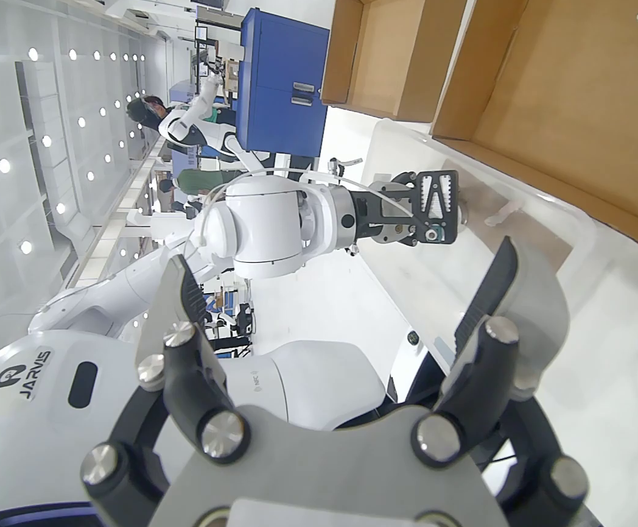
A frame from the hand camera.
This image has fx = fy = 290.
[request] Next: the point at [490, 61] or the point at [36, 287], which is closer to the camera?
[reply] The point at [490, 61].
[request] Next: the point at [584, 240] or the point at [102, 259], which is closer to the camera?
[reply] The point at [584, 240].
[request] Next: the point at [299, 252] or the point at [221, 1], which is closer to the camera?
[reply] The point at [299, 252].
